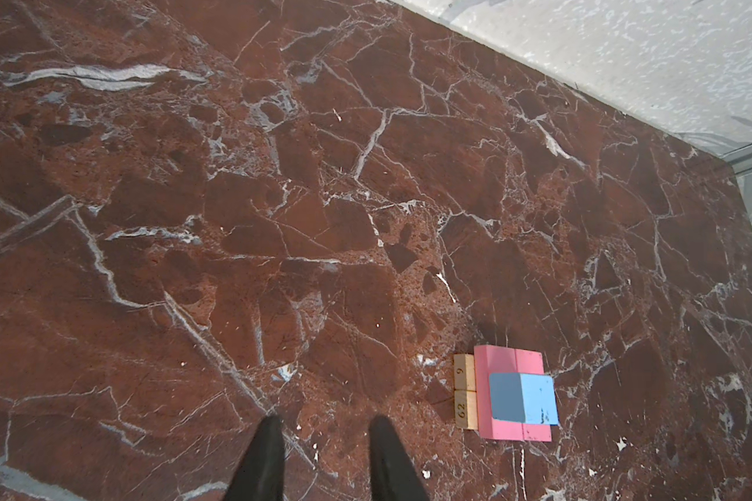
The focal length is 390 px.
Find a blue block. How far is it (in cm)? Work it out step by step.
Location: (522, 399)
Edges: (490, 398), (554, 398)
Size in pixels = 554 - 490 = 64 px
Real size ≈ 4.2 cm
Depth = focal length * real size / size in pixels = 390 * 4.2 / 64 = 25.6 cm
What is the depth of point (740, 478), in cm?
41.6
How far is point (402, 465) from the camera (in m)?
0.076
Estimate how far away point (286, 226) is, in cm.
29.4
